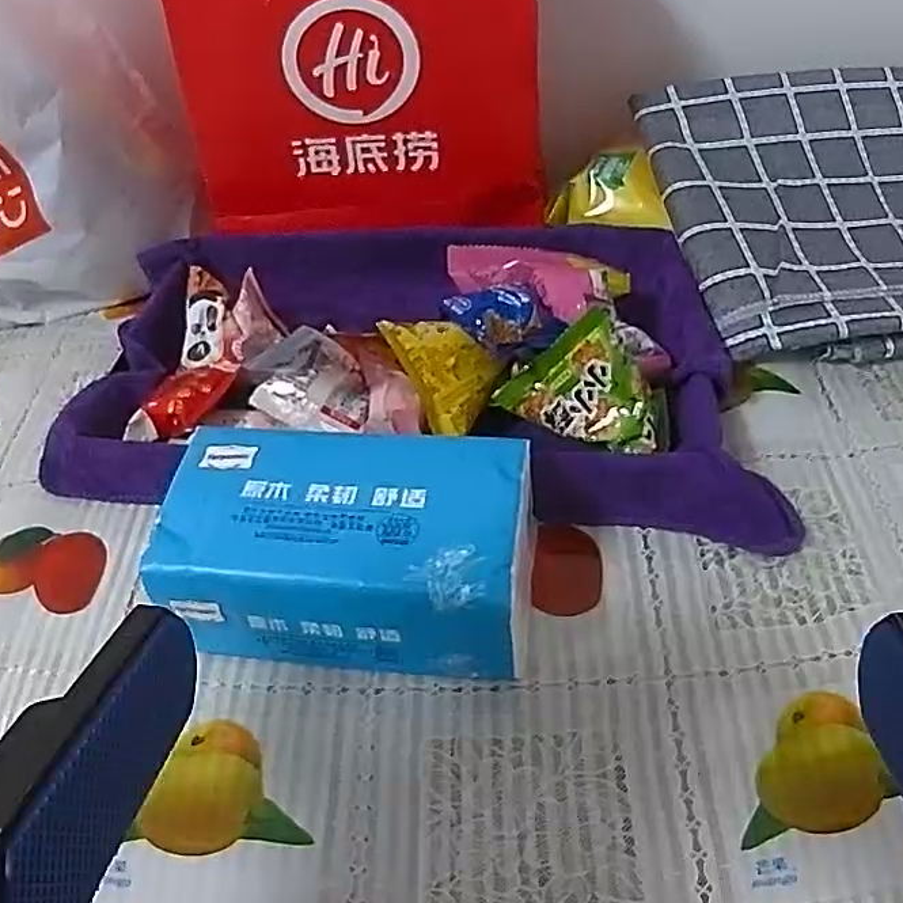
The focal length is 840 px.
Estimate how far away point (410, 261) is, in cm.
54.1
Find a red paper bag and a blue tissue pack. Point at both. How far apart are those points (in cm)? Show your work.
Red paper bag: pixel (349, 12), depth ~ 44.8 cm
Blue tissue pack: pixel (379, 551), depth ~ 30.9 cm
Offset across the image ~ 28.5 cm
Depth offset = 44.8 - 30.9 = 13.9 cm
Straight-line distance = sqrt(offset across the image**2 + depth offset**2) = sqrt(28.5**2 + 13.9**2) = 31.7 cm
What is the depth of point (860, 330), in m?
0.456
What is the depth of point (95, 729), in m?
0.080
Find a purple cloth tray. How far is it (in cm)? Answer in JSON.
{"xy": [326, 276], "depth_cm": 54.3}
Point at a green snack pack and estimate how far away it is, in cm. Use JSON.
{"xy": [583, 386], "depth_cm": 40.2}
